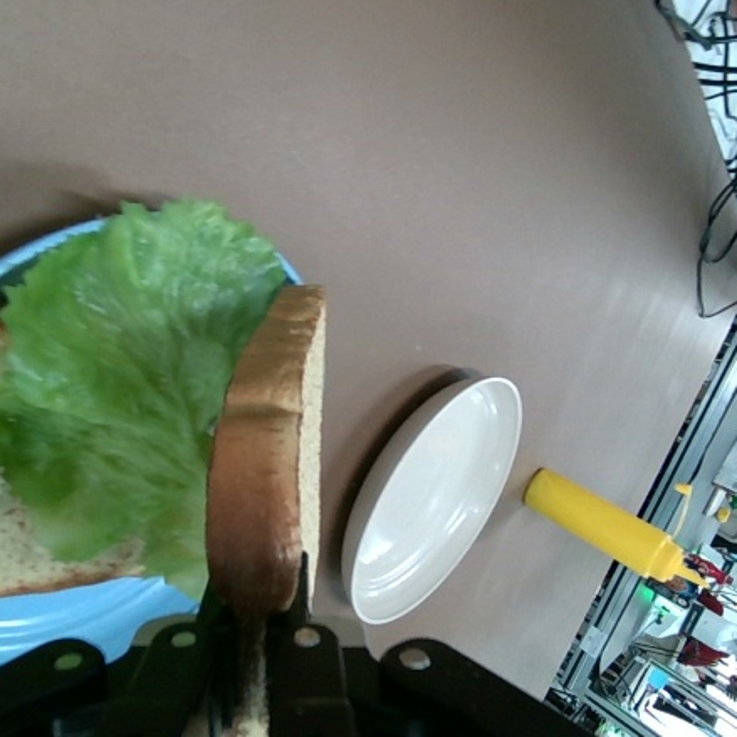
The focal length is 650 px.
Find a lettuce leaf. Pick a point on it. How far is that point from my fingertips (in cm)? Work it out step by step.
Where the fingertips would meet: pixel (260, 587), depth ≈ 16.4 cm
Lettuce leaf: pixel (133, 318), depth ≈ 18.2 cm
Ahead = object depth − fingertip depth = 18.2 − 16.4 = 1.8 cm
Right of the fingertips ≈ -3.7 cm
Down from the fingertips ≈ -6.9 cm
Total distance = √(ahead² + right² + down²) = √(1.8² + (-3.7)² + (-6.9)²) = 8.0 cm
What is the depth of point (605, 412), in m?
0.804
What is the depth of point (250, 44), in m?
0.237
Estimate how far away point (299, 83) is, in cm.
26.0
